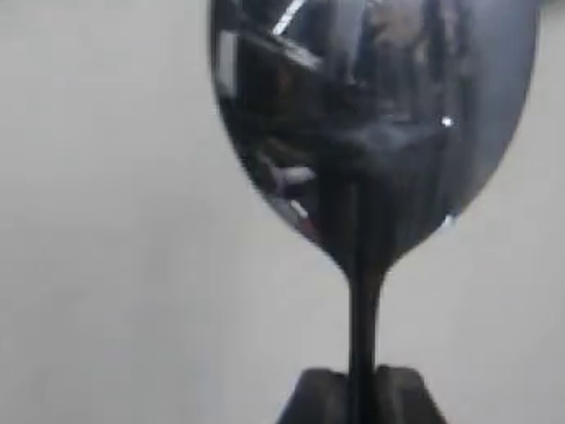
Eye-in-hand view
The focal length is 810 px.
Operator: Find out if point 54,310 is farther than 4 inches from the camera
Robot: yep
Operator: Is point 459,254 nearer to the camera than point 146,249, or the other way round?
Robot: point 146,249
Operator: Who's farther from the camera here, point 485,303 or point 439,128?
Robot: point 485,303
